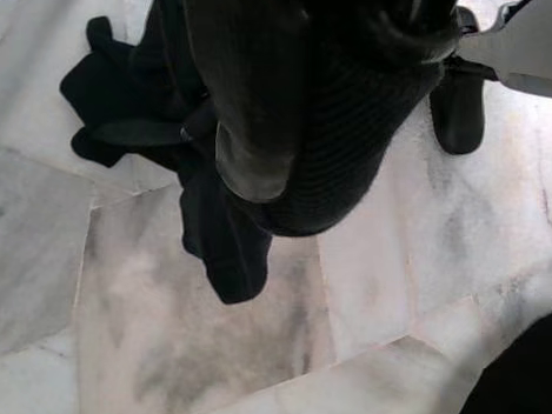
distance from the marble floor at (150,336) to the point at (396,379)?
34.6 centimeters
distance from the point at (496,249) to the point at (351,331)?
23.3 centimeters
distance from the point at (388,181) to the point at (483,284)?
20.0 centimeters
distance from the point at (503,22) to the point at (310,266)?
36.0 centimeters
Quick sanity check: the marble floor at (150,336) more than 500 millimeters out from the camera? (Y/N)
Y
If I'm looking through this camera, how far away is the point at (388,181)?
63.0 centimeters
